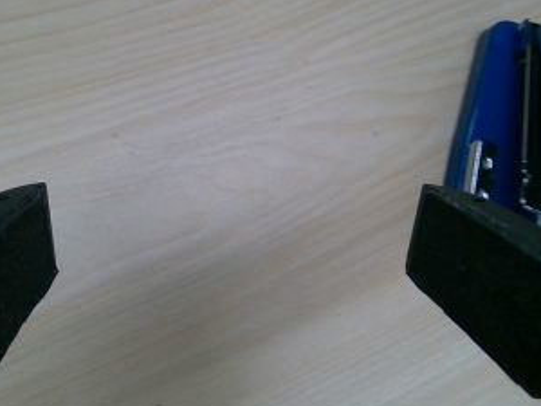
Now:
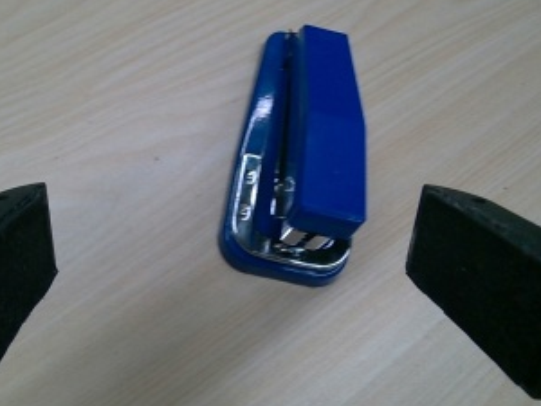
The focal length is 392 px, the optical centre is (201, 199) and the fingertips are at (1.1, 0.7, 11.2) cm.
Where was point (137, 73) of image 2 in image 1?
[354, 46]
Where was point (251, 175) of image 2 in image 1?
[487, 162]
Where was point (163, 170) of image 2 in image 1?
[381, 145]
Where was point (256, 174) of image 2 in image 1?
[489, 161]
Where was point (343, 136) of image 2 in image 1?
out of view
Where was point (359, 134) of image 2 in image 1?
out of view
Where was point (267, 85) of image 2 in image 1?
[494, 74]
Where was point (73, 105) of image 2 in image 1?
[292, 69]
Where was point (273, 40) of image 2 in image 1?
[499, 29]
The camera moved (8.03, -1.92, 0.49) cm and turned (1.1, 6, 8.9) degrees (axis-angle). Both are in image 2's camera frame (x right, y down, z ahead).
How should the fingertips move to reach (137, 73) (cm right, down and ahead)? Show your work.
Same point in image 1: (354, 46)
Lens distortion: small
Without the rotation = (354, 46) rotated by (-1.1, -6, -8.9) degrees = (284, 41)
Disparity in x = 284 - 137 = 147 px
Pixels from centre = 284 - 201 = 83 px
Depth = (focal length · move right - pixels from centre · move ahead) / disparity = (392 · 8.03 - 83 · 0.49) / 147 = (3147.76 - 40.67) / 147 = 3107.09 / 147 = 21.1 cm
Right of the camera = (x - centre x) · depth / focal length = (137 - 201) · 21.1 / 392 = -3.4 cm
Down from the camera = (y - centre y) · depth / focal length = (73 - 199) · 21.1 / 392 = -6.8 cm
Offset = (right, down, depth) - fingertips = (-3.4, -6.8, 21.1) - (1.1, 0.7, 11.2) = (-4.5, -7.5, 9.9) cm
Between the fingers? no
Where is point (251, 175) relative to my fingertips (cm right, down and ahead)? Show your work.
Same point in image 1: (487, 162)
Lens distortion: small
Without the rotation = (487, 162) rotated by (-1.1, -6, -8.9) degrees = (420, 134)
Disparity in x = 420 - 251 = 169 px
Pixels from centre = 420 - 201 = 219 px
Depth = (focal length · move right - pixels from centre · move ahead) / disparity = (392 · 8.03 - 219 · 0.49) / 169 = (3147.76 - 107.31) / 169 = 3040.45 / 169 = 18.0 cm
Right of the camera = (x - centre x) · depth / focal length = (251 - 201) · 18.0 / 392 = 2.3 cm
Down from the camera = (y - centre y) · depth / focal length = (175 - 199) · 18.0 / 392 = -1.1 cm
Offset = (right, down, depth) - fingertips = (2.3, -1.1, 18.0) - (1.1, 0.7, 11.2) = (1.2, -1.8, 6.8) cm
Between the fingers? no
